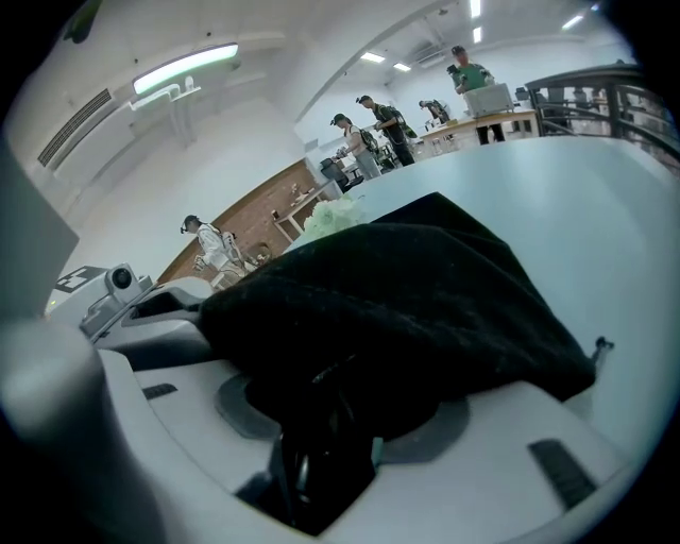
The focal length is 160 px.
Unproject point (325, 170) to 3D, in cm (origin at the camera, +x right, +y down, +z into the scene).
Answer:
(-34.5, -207.6, 310.0)

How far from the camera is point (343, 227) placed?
14.41 inches

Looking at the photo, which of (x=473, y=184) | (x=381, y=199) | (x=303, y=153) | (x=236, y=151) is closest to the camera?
(x=473, y=184)

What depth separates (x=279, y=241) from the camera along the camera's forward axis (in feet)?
9.600

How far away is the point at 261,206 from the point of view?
2637mm

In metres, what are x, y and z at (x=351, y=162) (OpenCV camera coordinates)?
(0.238, -2.729, 3.688)

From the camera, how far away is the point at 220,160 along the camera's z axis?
198.9 centimetres

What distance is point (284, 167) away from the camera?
8.805ft

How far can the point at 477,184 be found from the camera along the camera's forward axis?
0.773ft

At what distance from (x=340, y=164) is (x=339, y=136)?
0.853m

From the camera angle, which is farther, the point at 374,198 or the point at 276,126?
the point at 276,126

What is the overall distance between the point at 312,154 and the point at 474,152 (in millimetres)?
3442

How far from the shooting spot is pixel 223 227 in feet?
7.460

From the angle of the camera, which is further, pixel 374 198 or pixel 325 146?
pixel 325 146

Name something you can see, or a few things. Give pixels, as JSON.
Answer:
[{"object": "black hair dryer", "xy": [306, 470]}]

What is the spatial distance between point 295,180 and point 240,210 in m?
1.261

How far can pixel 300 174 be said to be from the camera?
2.991 metres

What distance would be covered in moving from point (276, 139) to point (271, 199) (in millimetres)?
1204
